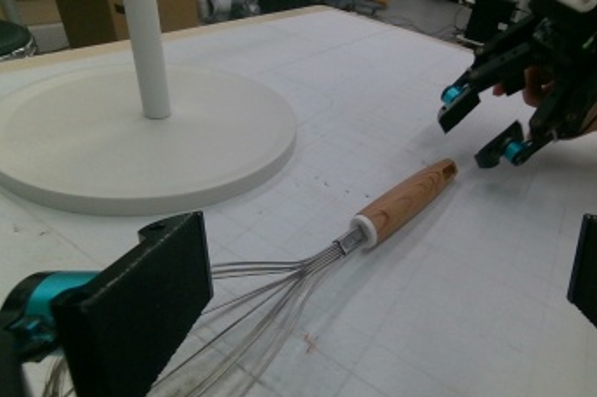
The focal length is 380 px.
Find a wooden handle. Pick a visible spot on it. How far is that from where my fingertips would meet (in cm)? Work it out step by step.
Where the fingertips would meet: pixel (384, 233), depth ~ 11.4 cm
Wooden handle: pixel (401, 203), depth ~ 23.5 cm
Ahead = object depth - fingertip depth = 23.5 - 11.4 = 12.1 cm
Right of the fingertips ~ 2.1 cm
Down from the fingertips ~ -1.0 cm
Total distance = sqrt(ahead**2 + right**2 + down**2) = sqrt(12.1**2 + 2.1**2 + (-1.0)**2) = 12.3 cm
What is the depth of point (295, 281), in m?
0.197
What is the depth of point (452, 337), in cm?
18.6
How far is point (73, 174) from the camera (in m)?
0.218
